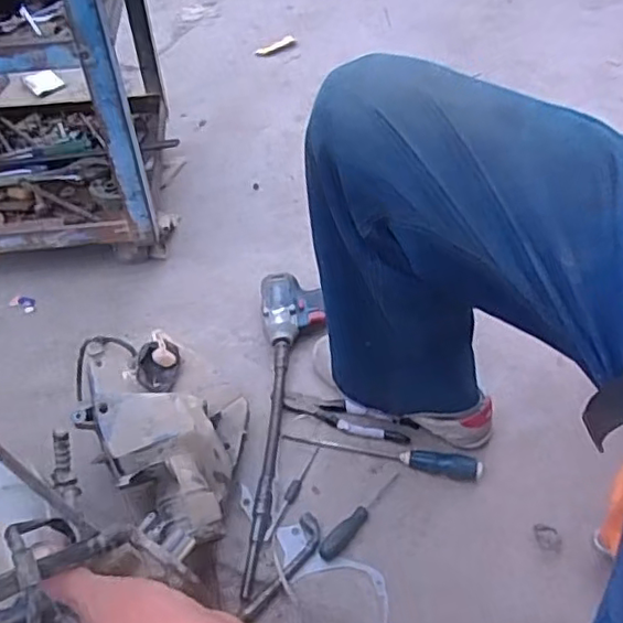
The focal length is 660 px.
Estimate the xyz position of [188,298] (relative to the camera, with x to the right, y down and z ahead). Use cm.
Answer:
(-19.7, -2.1, 105.0)

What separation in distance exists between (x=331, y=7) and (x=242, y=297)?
99.0 centimetres

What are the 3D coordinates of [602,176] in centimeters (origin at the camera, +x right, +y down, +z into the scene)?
(22.6, -10.5, 51.8)

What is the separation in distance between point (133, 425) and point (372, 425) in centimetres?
31.8

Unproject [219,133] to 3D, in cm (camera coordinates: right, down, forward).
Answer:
(-18.4, -35.6, 132.3)

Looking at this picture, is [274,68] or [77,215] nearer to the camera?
[77,215]

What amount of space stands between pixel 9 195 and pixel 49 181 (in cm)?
6.8

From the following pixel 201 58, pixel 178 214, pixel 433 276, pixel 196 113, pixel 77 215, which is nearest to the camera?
pixel 433 276

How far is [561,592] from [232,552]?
0.377 m

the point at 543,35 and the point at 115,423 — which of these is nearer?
the point at 115,423

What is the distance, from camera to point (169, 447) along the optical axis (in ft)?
2.427

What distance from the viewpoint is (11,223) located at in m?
1.021

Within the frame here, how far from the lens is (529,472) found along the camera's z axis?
0.835m

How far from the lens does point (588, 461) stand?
0.853 meters

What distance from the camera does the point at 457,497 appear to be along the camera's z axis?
0.818 m

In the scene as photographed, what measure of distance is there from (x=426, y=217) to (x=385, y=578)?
437mm

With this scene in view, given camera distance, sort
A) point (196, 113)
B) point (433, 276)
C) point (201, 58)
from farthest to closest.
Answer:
1. point (201, 58)
2. point (196, 113)
3. point (433, 276)

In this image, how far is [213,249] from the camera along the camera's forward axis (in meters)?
1.123

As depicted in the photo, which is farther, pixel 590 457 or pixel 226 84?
pixel 226 84

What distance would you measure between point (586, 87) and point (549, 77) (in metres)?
0.082

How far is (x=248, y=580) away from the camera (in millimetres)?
760

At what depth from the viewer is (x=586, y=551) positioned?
0.770 metres

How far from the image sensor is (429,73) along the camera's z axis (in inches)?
21.25
